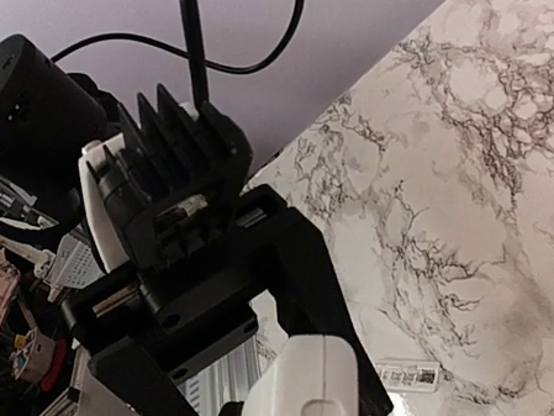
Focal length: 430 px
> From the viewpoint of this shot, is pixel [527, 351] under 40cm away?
yes
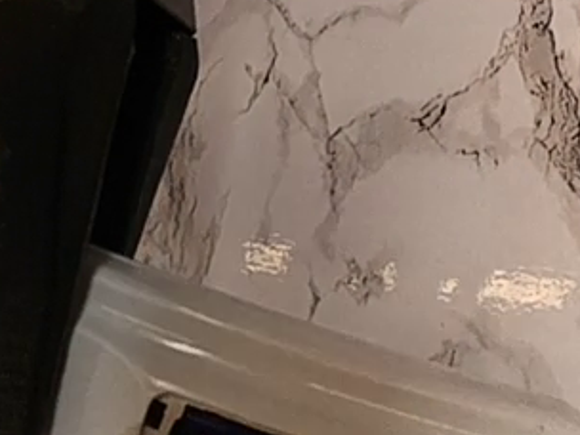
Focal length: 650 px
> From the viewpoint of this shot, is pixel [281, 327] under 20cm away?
yes
